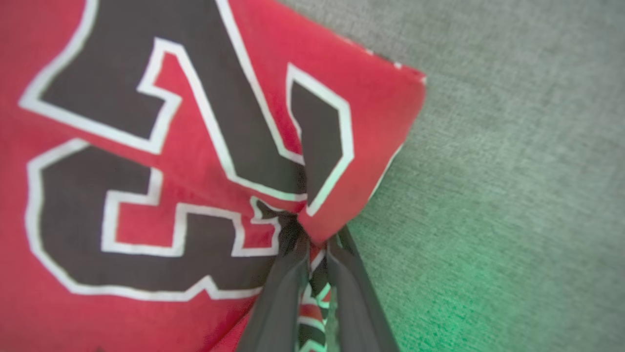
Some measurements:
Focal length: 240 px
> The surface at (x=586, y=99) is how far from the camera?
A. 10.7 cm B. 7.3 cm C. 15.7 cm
B
